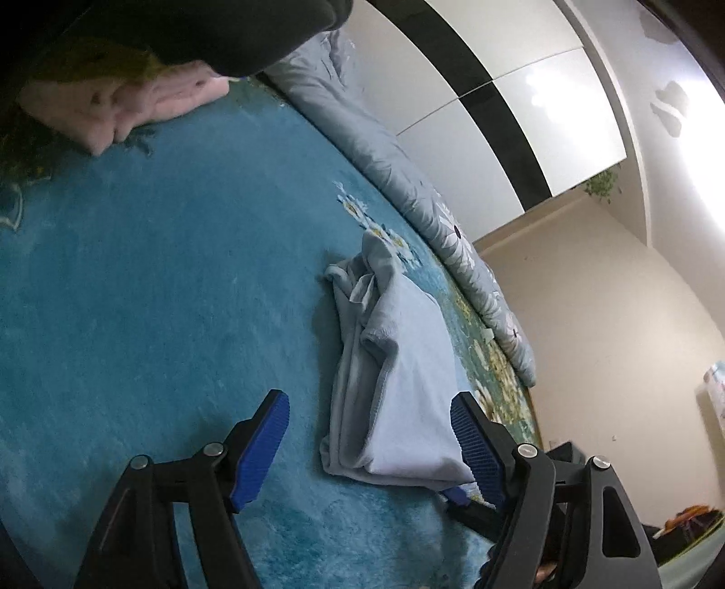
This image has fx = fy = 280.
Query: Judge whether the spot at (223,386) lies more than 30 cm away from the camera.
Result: nope
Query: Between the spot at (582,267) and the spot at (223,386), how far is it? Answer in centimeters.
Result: 289.4 cm
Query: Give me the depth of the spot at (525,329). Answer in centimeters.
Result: 217.8 cm
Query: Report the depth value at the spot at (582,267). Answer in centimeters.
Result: 202.9 cm
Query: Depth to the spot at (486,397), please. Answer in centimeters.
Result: 50.6 cm
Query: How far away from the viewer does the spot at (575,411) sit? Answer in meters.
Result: 1.559 m
